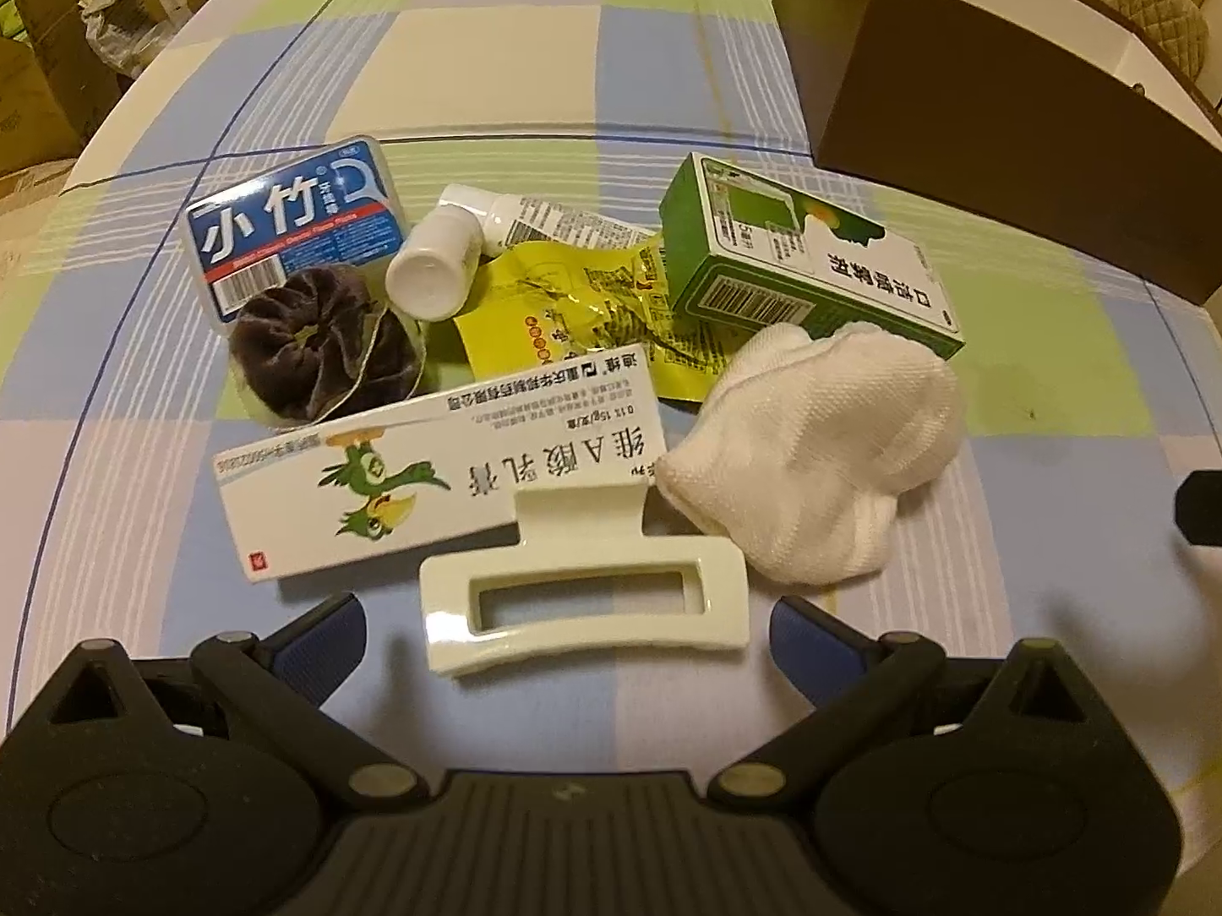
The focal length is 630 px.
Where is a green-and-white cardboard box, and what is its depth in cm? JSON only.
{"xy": [422, 471], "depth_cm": 16.5}
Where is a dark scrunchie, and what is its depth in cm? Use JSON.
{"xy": [296, 340], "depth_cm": 19.1}
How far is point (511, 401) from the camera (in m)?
0.166
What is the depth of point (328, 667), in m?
0.119
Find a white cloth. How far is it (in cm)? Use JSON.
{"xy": [807, 440], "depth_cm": 15.9}
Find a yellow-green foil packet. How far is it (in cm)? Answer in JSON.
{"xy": [544, 302], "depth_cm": 21.0}
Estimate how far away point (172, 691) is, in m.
0.081
